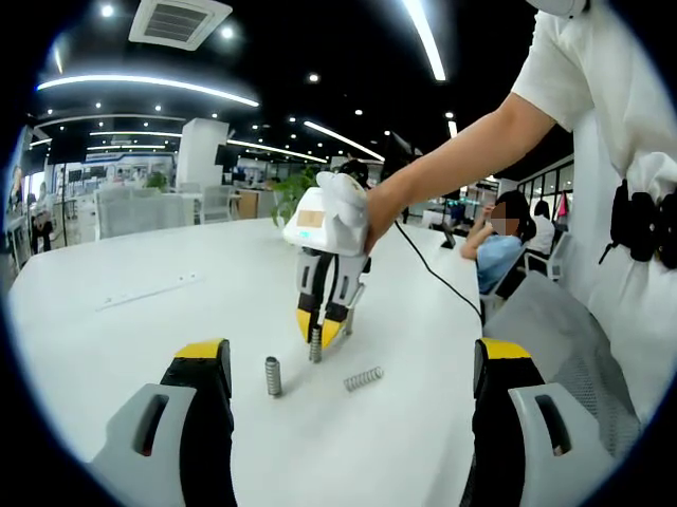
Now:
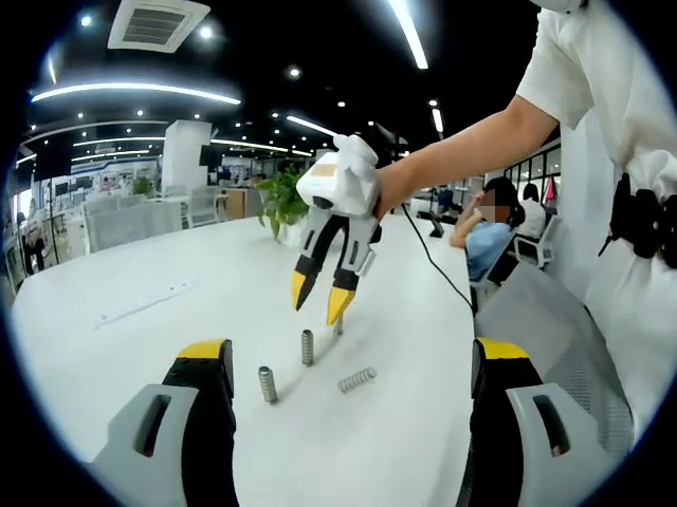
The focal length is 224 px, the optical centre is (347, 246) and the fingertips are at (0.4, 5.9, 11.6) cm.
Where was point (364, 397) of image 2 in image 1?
[369, 396]
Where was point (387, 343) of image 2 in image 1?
[394, 345]
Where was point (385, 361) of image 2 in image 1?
[391, 362]
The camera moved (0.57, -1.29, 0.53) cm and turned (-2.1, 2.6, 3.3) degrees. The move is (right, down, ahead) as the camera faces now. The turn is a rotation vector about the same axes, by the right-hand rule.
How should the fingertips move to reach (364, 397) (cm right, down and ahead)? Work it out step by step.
Match in image 1: (369, 396)
Lens distortion: too large to triangulate
Depth ≈ 23.0 cm
Right of the camera ≈ 2.0 cm
Down from the camera ≈ 18.6 cm
From the fingertips = (right, down, depth) − fingertips = (2.0, 18.6, 23.0) − (0.4, 5.9, 11.6) = (1.6, 12.7, 11.4) cm
Between the fingers? no
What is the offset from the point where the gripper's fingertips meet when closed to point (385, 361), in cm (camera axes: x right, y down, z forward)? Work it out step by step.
Match in image 1: (391, 362)
Lens distortion: large, but it mostly cancels out here
Corrected for the turn = (391, 362) rotated by (2.1, -2.6, -3.3) degrees = (386, 349)
Shift in y = 349 − 361 = -12 px
Pixels from centre = 349 − 246 = 103 px
Depth = (focal length × move down − pixels from centre × move ahead) ÷ shift = (224 × (-1.29) − 103 × 0.53) ÷ (-12) = (-288.96 − 54.59) ÷ (-12) = -343.55 ÷ (-12) = 28.6 cm
Right of the camera ≈ 5.4 cm
Down from the camera ≈ 16.4 cm
From the fingertips = (right, down, depth) − fingertips = (5.4, 16.4, 28.6) − (0.4, 5.9, 11.6) = (5.0, 10.5, 17.0) cm
Between the fingers? no
